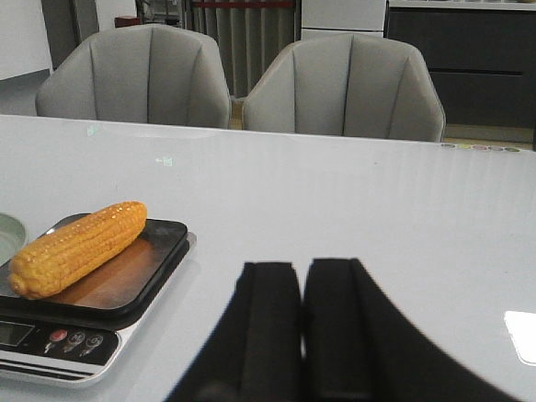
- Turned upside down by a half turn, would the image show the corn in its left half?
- No
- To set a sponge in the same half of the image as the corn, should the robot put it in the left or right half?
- Left
